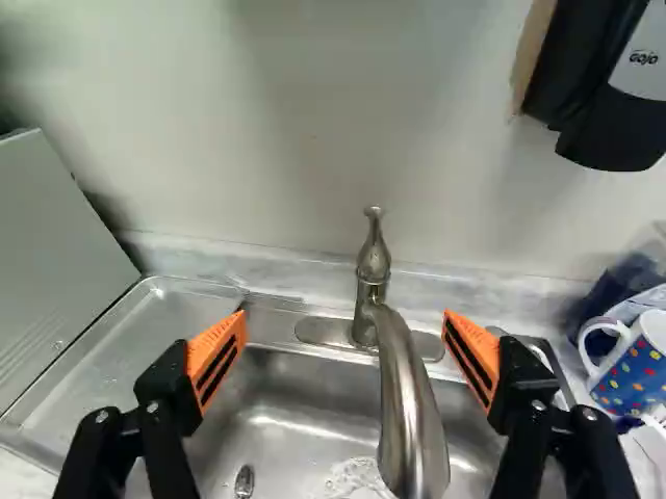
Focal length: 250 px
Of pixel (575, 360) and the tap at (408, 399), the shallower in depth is the tap at (408, 399).
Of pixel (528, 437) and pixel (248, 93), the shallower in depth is pixel (528, 437).
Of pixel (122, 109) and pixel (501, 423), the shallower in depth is pixel (501, 423).
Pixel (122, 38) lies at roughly 11.7 in from the camera.
